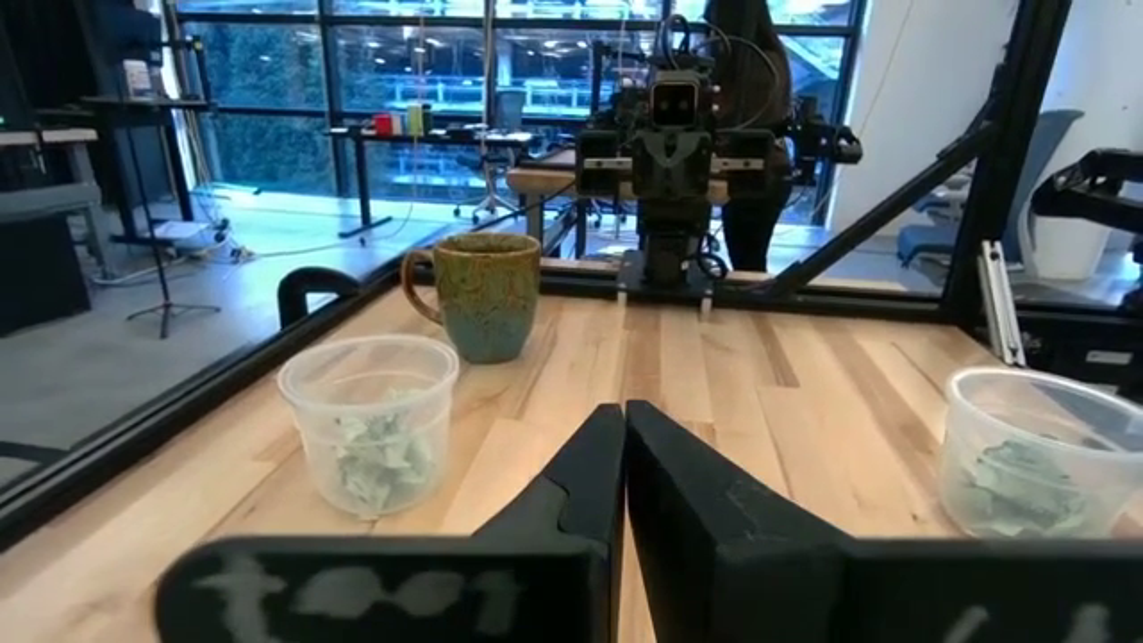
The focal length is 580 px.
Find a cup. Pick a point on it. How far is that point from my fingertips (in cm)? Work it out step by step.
Where the fingertips would meet: pixel (628, 429), depth ≈ 11.0 cm
Cup: pixel (486, 261), depth ≈ 52.8 cm
Ahead = object depth − fingertip depth = 52.8 − 11.0 = 41.8 cm
Right of the fingertips ≈ -9.1 cm
Down from the fingertips ≈ -7.9 cm
Total distance = √(ahead² + right² + down²) = √(41.8² + (-9.1)² + (-7.9)²) = 43.5 cm
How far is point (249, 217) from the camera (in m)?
4.558
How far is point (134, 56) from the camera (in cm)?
348.3
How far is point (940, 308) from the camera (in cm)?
73.9
